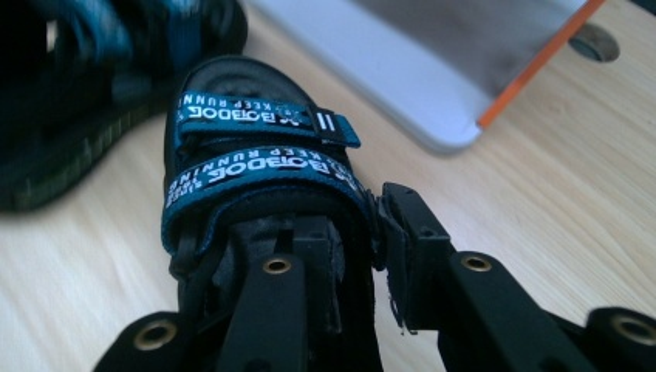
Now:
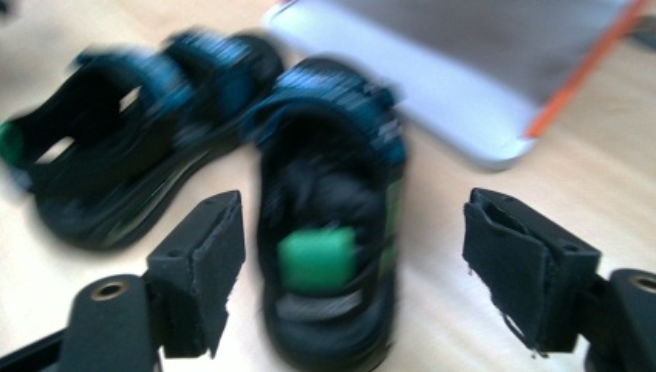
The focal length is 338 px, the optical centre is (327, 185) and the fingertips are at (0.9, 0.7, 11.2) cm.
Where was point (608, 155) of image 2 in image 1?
[543, 150]
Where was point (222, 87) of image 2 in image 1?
[172, 34]
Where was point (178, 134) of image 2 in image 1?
[114, 83]
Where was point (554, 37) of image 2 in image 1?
[511, 33]
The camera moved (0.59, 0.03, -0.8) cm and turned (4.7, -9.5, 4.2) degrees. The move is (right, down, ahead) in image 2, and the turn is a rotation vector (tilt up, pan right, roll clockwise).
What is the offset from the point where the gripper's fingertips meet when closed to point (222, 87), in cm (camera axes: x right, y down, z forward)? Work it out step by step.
Match in image 1: (172, 34)
Lens distortion: small
With the camera's turn undone = (172, 34) rotated by (-4.7, 9.5, -4.2) degrees = (231, 83)
Shift in x = 231 − 222 = 9 px, too small to triangulate
Depth ≈ 20.6 cm
Right of the camera = (x − centre x) × depth ÷ focal length = (222 − 327) × 20.6 ÷ 338 = -6.4 cm
Down from the camera = (y − centre y) × depth ÷ focal length = (87 − 185) × 20.6 ÷ 338 = -6.0 cm
Offset = (right, down, depth) − fingertips = (-6.4, -6.0, 20.6) − (0.9, 0.7, 11.2) = (-7.3, -6.7, 9.4) cm
Between the fingers? no
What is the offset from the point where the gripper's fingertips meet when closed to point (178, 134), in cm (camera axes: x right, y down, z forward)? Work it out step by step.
Match in image 1: (114, 83)
Lens distortion: small
With the camera's turn undone = (114, 83) rotated by (-4.7, 9.5, -4.2) degrees = (183, 132)
Shift in x = 183 − 178 = 5 px, too small to triangulate
Depth ≈ 20.4 cm
Right of the camera = (x − centre x) × depth ÷ focal length = (178 − 327) × 20.4 ÷ 338 = -9.0 cm
Down from the camera = (y − centre y) × depth ÷ focal length = (134 − 185) × 20.4 ÷ 338 = -3.1 cm
Offset = (right, down, depth) − fingertips = (-9.0, -3.1, 20.4) − (0.9, 0.7, 11.2) = (-9.9, -3.8, 9.2) cm
Between the fingers? no
